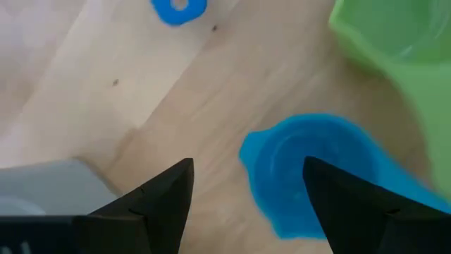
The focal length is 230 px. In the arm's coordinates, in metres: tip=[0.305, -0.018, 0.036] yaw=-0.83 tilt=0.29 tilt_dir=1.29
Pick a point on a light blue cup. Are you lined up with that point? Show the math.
Light blue cup: at (320, 136)
Where the gripper would land: (250, 161)
Error right in the image: about 0.038 m
Error up in the image: about 0.014 m
Image right, in the arm's axes = (cos(yaw), sin(yaw)) = (cos(-0.83), sin(-0.83)) = (0.675, -0.738)
Image up, in the arm's axes = (-sin(yaw), cos(yaw)) = (0.738, 0.675)
Move = error right * image right + error up * image up = 0.038 * (0.675, -0.738) + 0.014 * (0.738, 0.675) = (0.036, -0.019) m
New position = tip + move = (0.305, -0.018) + (0.036, -0.019) = (0.341, -0.037) m
Distance to move = sqrt(0.036^2 + (-0.019)^2) = 0.041 m
Lined up (within 0.02 m)? 0.041 >= 0.02, so no
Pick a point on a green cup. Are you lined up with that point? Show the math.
Green cup: at (393, 32)
Where the gripper would land: (250, 161)
Error right in the image: about 0.081 m
Error up in the image: about 0.072 m
Image right, in the arm's axes = (cos(yaw), sin(yaw)) = (cos(-0.83), sin(-0.83)) = (0.675, -0.738)
Image up, in the arm's axes = (-sin(yaw), cos(yaw)) = (0.738, 0.675)
Move = error right * image right + error up * image up = 0.081 * (0.675, -0.738) + 0.072 * (0.738, 0.675) = (0.108, -0.011) m
New position = tip + move = (0.305, -0.018) + (0.108, -0.011) = (0.413, -0.029) m
Distance to move = sqrt(0.108^2 + (-0.011)^2) = 0.109 m
Lined up (within 0.02 m)? 0.109 >= 0.02, so no
